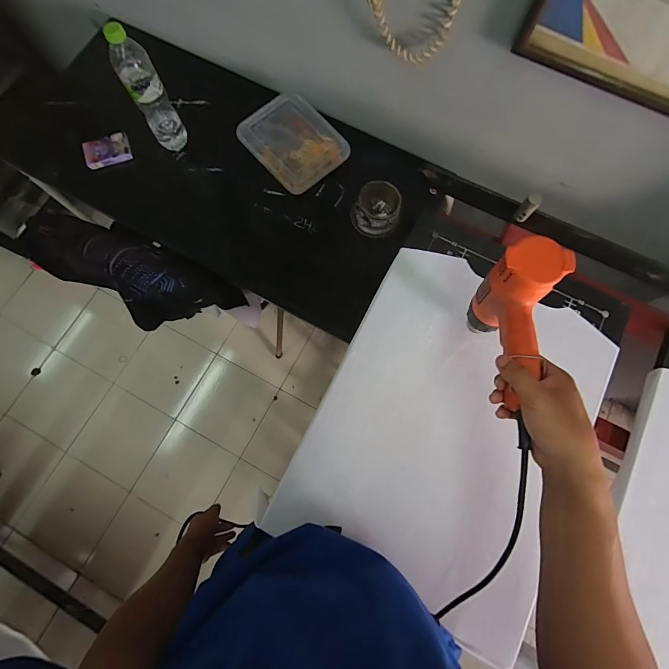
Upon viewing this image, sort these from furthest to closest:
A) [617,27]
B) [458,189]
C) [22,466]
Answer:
1. [22,466]
2. [458,189]
3. [617,27]

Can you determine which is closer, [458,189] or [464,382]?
[464,382]

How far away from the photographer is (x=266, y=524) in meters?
0.521

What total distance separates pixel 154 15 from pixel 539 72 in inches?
34.47

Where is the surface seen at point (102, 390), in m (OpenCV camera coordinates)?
(-1.000, 0.242, 1.513)

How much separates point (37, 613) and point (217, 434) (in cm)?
89.5

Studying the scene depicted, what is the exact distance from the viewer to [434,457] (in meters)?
0.548

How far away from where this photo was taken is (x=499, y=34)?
52.8cm

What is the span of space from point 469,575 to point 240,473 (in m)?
1.103

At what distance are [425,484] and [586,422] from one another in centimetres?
28.2

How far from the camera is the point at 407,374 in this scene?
58.2 cm

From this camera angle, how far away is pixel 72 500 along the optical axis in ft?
4.704

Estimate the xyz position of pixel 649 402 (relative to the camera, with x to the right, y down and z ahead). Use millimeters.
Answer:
(521, 112, 579)

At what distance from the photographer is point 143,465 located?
1.486 metres

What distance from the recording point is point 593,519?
1.010 ft

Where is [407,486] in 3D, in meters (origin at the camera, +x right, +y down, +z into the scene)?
(0.112, 0.234, 0.540)

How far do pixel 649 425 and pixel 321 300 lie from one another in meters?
0.638

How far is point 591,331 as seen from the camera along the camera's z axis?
23.34 inches

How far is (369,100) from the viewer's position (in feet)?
2.502

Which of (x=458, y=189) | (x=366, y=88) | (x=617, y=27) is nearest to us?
(x=617, y=27)

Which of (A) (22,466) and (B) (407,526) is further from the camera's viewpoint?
(A) (22,466)

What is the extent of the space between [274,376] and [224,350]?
27.0 cm

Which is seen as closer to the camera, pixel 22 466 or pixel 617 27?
pixel 617 27
